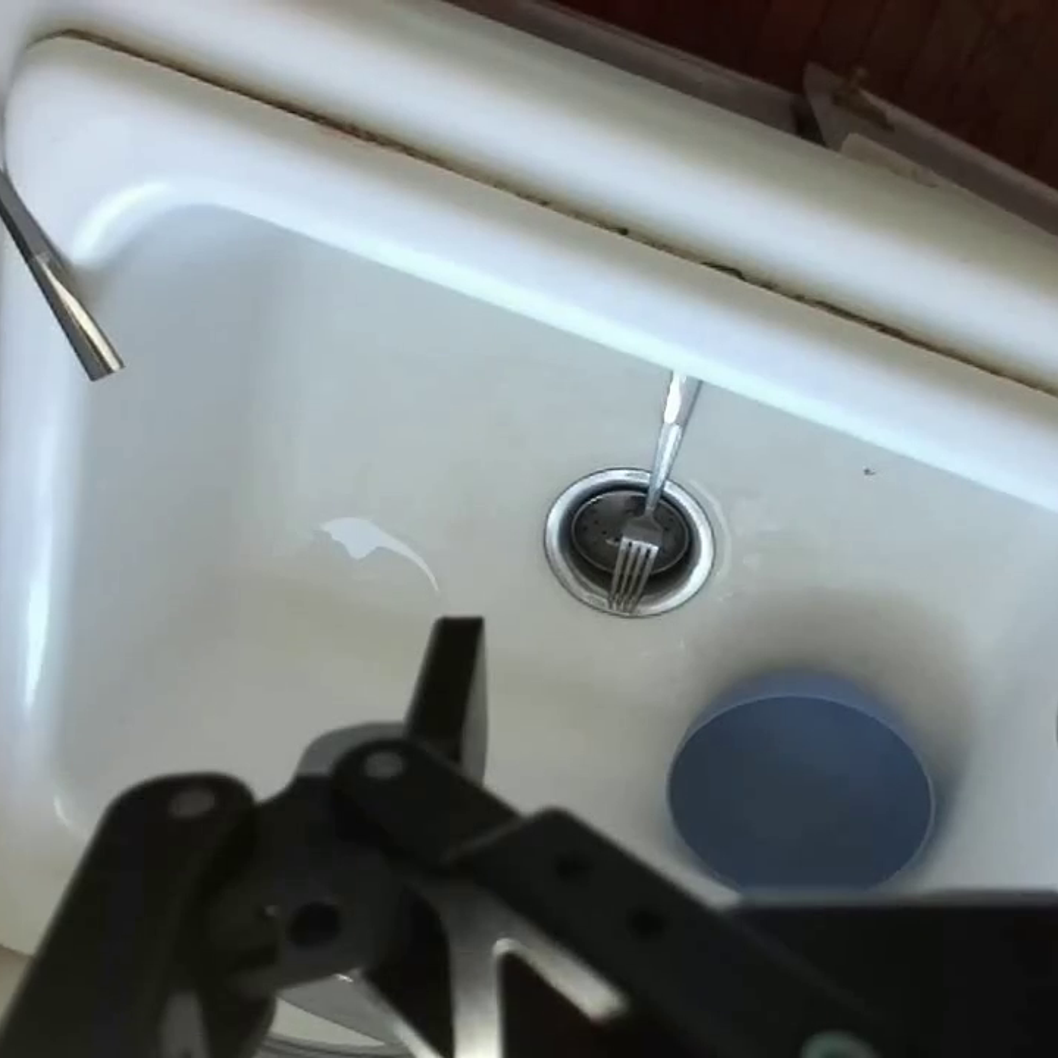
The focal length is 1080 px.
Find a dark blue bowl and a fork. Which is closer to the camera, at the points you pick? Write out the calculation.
Dark blue bowl: pixel (804, 801), depth ≈ 74.4 cm
Fork: pixel (13, 204), depth ≈ 44.8 cm
Depths: 44.8 < 74.4
Answer: fork
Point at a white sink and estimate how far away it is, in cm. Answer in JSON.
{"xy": [654, 303], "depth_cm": 43.0}
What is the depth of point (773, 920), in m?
0.10
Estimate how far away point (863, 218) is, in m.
0.41
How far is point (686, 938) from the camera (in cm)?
8.3
